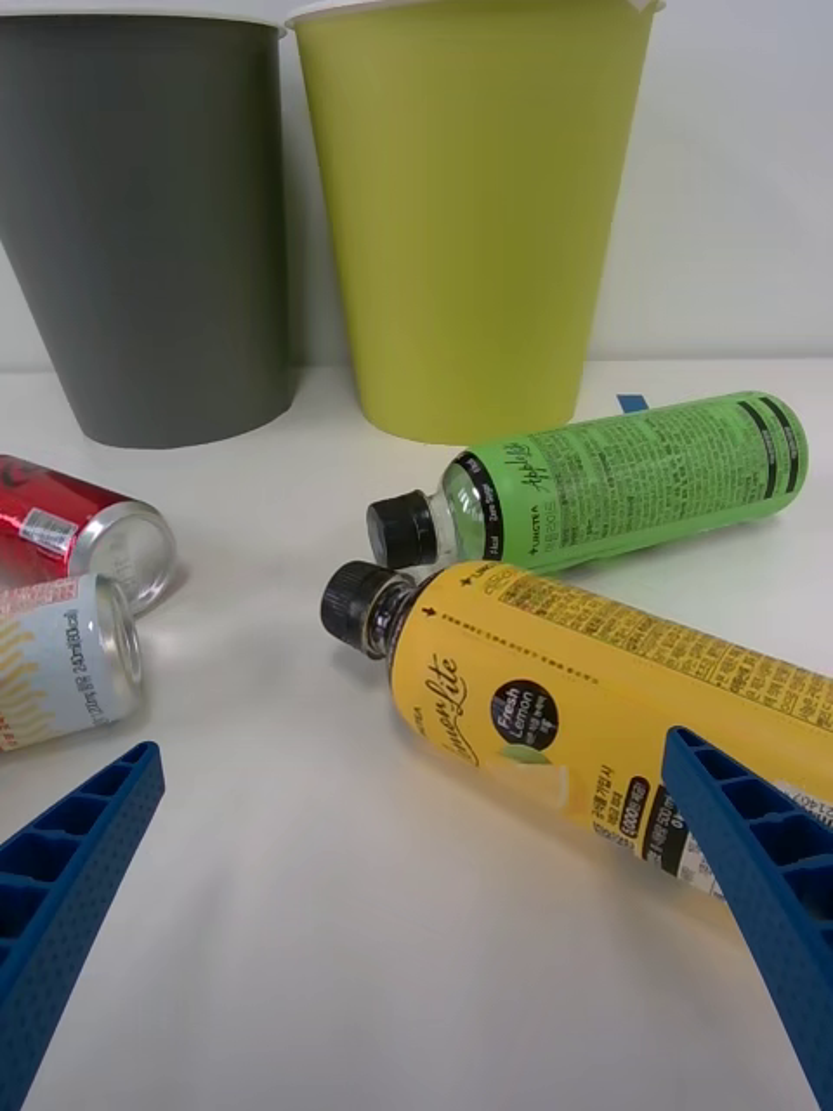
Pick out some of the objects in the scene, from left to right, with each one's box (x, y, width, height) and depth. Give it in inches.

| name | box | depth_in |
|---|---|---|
| red can | [0, 457, 175, 156] | 11.1 |
| white can | [0, 575, 142, 175] | 8.5 |
| dark gray bin | [0, 14, 292, 434] | 14.9 |
| yellow-green bin | [288, 0, 371, 444] | 13.3 |
| yellow bottle | [321, 562, 512, 332] | 6.9 |
| green bottle | [368, 392, 441, 179] | 11.2 |

